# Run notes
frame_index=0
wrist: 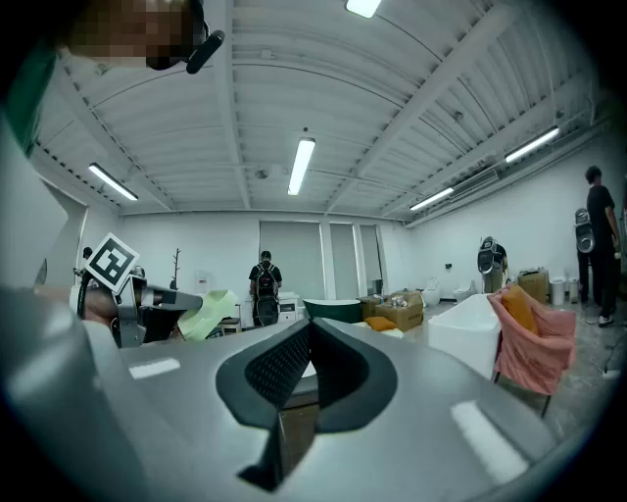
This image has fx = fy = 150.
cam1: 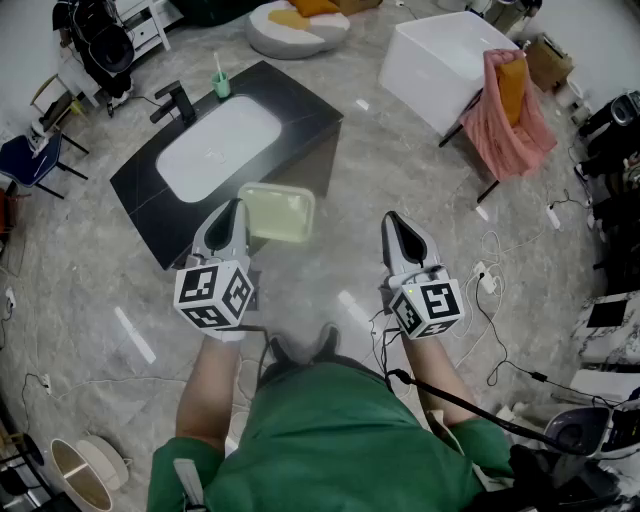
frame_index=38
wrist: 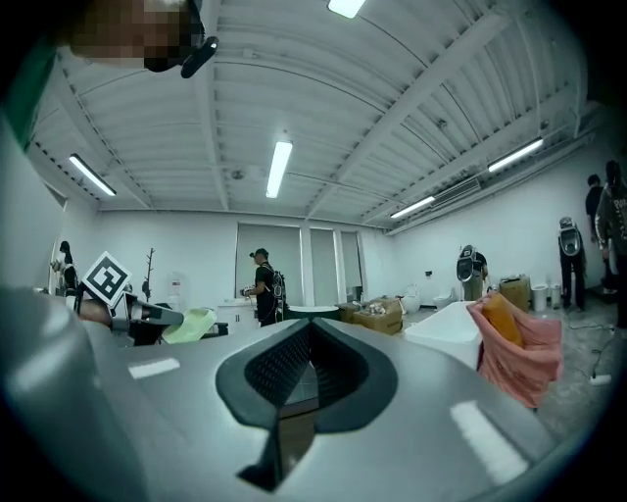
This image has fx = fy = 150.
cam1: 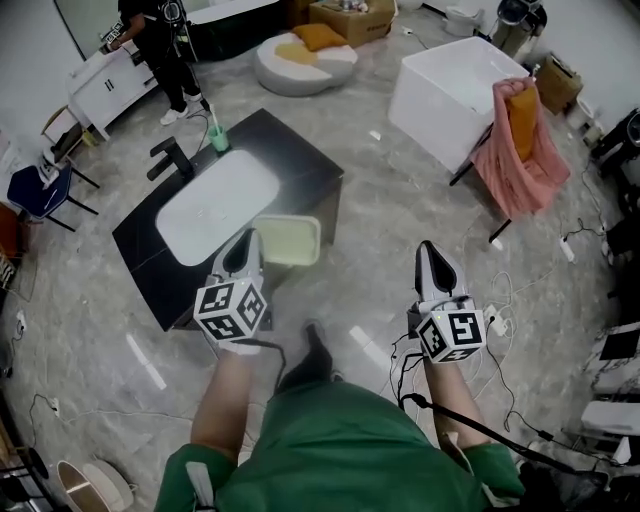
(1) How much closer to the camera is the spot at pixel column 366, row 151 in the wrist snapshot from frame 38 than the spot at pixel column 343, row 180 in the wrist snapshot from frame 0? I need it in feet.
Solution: 3.5
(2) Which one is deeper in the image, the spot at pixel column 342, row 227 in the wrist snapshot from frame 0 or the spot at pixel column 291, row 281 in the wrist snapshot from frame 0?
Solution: spot at pixel column 342, row 227 in the wrist snapshot from frame 0
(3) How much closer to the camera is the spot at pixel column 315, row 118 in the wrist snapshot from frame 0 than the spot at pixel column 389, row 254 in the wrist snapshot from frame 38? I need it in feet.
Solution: 10.6
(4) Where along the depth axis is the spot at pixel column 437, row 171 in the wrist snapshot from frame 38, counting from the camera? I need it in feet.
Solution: 7.0
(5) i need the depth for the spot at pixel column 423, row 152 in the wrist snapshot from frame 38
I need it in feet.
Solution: 5.9
